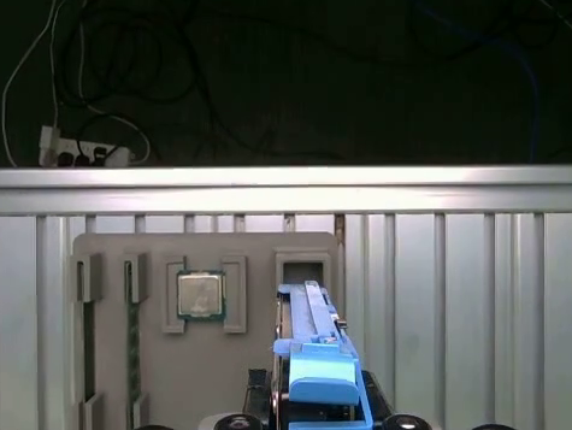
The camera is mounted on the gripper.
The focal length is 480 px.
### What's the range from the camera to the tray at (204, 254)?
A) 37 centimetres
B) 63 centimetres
A

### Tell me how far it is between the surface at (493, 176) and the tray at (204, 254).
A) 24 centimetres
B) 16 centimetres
A

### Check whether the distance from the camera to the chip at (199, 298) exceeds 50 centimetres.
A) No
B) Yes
A

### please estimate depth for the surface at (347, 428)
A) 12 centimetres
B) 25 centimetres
A

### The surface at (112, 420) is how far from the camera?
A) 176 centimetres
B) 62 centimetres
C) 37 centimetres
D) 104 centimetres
C

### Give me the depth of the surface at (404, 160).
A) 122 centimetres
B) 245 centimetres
A

